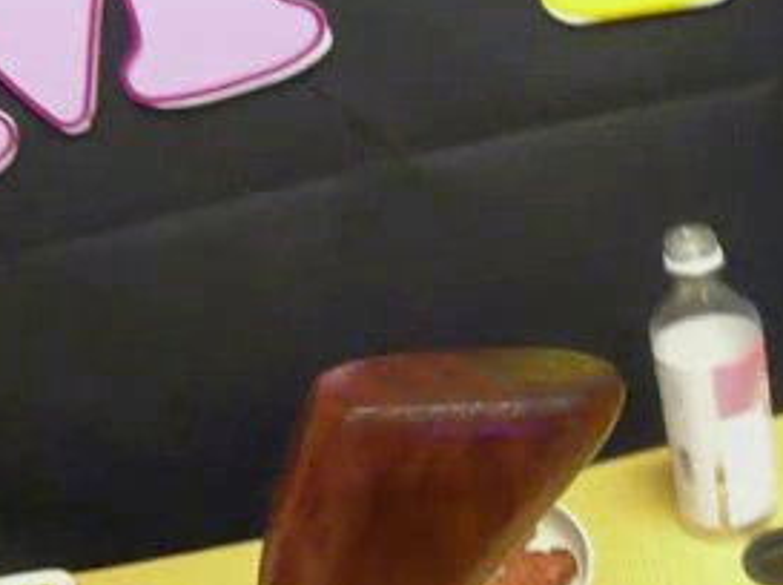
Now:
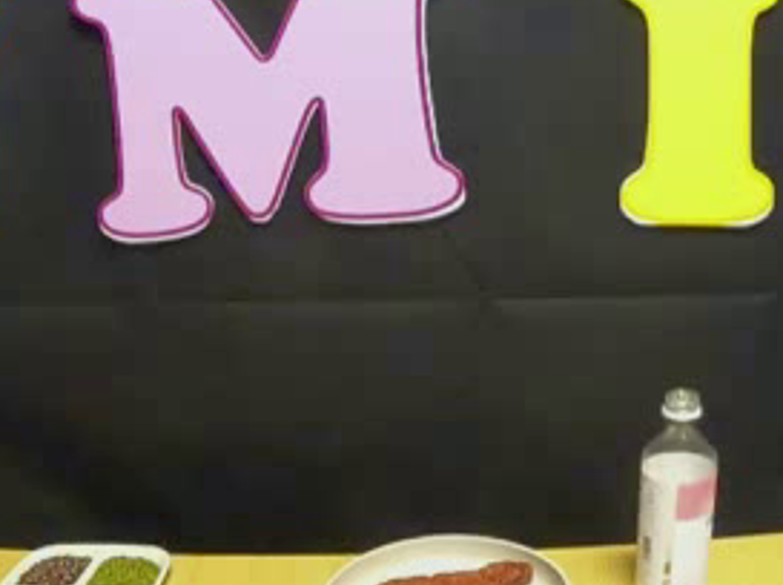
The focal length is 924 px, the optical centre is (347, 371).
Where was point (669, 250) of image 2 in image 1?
[620, 50]
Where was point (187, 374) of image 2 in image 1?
[50, 342]
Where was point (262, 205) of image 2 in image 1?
[74, 110]
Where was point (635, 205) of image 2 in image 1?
[560, 0]
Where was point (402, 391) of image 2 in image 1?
[321, 306]
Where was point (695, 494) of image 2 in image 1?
[738, 377]
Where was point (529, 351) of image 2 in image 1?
[471, 220]
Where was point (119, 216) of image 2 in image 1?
out of view
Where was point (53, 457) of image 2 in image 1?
out of view
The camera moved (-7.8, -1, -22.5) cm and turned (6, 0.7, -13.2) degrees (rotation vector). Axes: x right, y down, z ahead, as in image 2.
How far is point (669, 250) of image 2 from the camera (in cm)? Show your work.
In image 1: (620, 50)
Lens distortion: too large to triangulate
Estimated depth ≈ 86.3 cm
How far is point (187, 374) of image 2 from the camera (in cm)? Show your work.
In image 1: (50, 342)
Lens distortion: too large to triangulate
Estimated depth ≈ 93.2 cm
